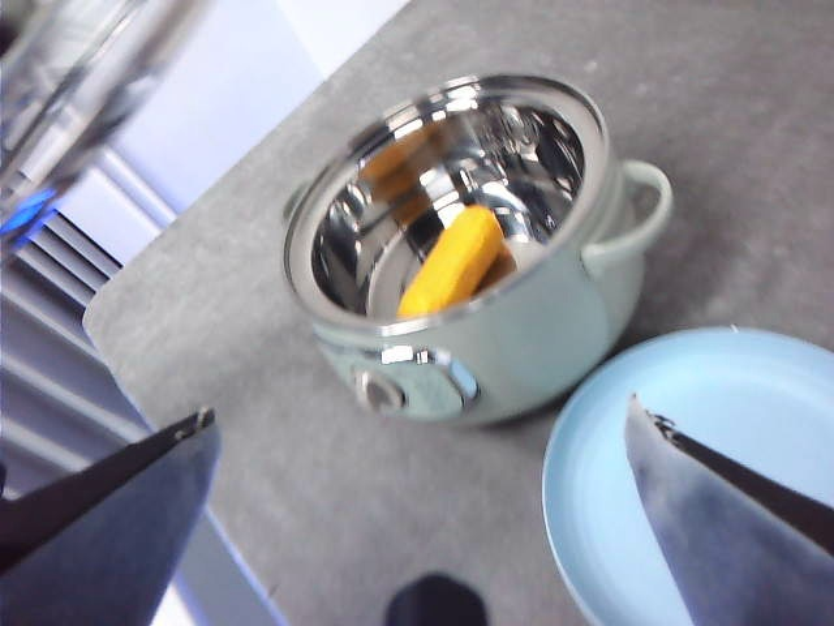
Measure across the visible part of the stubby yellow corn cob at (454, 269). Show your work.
True size ≈ 4.2 cm
Edge pixels: (428, 253), (477, 284)
Size in the image = √((477 − 428)² + (284 − 253)²) = 58 px
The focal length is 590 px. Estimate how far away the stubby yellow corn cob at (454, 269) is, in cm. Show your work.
Depth = focal length × true size ÷ size in the image = 590 × 4.2 ÷ 58 = 42.7 cm
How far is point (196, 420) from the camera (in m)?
0.120
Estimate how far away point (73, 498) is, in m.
0.087
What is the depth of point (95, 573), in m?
0.086
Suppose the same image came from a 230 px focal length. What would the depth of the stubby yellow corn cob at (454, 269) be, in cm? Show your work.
Depth = focal length × true size ÷ size in the image = 230 × 4.2 ÷ 58 = 16.7 cm
